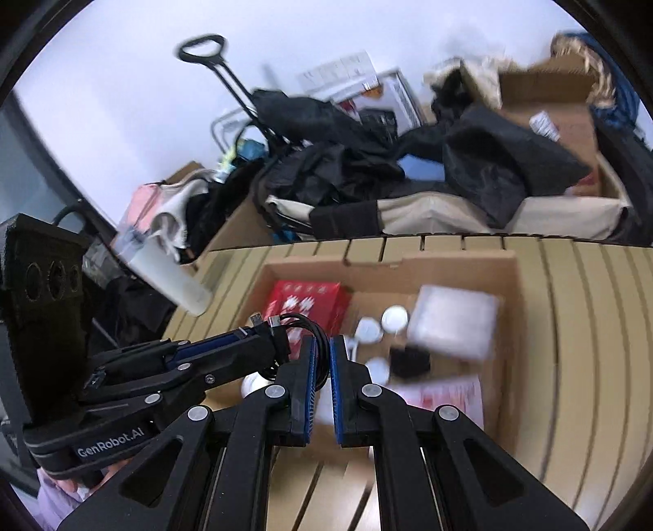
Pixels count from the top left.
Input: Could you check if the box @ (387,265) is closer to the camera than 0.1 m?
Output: Nope
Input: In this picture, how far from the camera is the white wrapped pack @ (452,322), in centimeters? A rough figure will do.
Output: 21 cm
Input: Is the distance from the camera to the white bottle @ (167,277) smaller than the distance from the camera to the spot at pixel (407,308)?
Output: Nope
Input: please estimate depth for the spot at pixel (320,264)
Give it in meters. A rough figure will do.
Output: 0.30 m
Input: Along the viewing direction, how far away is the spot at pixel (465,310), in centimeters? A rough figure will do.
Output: 21 cm
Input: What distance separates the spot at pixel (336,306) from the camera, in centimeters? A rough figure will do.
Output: 29 cm
